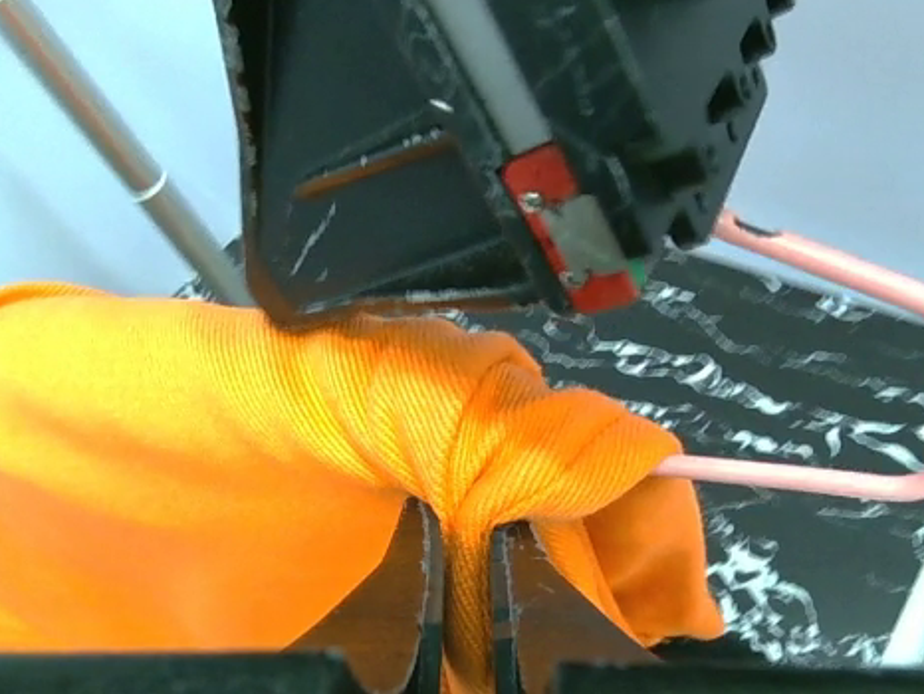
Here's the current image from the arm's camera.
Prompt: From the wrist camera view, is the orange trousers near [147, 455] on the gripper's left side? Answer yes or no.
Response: Yes.

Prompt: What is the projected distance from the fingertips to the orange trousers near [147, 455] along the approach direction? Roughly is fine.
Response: 0.02 m.

